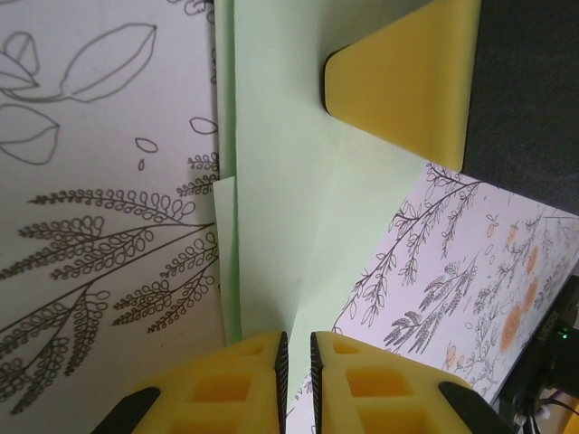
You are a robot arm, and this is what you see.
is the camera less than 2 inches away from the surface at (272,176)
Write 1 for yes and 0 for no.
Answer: 0
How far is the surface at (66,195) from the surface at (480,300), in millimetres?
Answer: 223 millimetres
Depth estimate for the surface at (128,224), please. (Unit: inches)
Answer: 2.8 inches
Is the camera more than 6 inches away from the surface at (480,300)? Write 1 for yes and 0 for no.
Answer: 1
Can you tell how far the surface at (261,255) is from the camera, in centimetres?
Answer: 9.3 centimetres
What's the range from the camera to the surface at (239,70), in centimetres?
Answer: 7.9 centimetres
